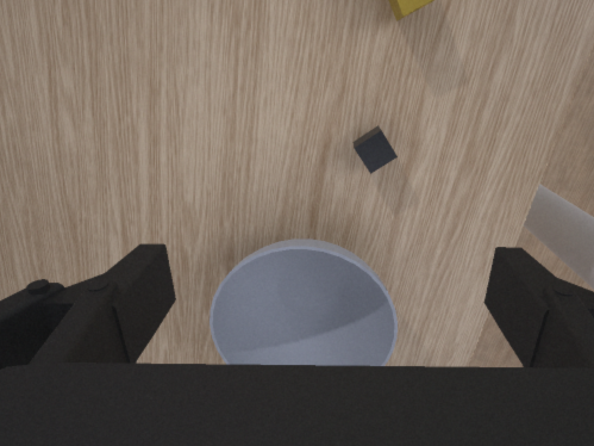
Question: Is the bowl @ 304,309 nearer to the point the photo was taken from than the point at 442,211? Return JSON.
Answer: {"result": false}

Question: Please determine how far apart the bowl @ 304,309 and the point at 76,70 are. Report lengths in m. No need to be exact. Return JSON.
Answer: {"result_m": 0.33}

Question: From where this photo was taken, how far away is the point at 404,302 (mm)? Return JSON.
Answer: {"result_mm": 432}

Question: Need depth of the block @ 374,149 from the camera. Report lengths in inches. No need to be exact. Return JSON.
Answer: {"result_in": 13}

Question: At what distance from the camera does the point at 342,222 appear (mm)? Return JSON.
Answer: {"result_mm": 402}

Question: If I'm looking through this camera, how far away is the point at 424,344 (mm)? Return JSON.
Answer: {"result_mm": 452}

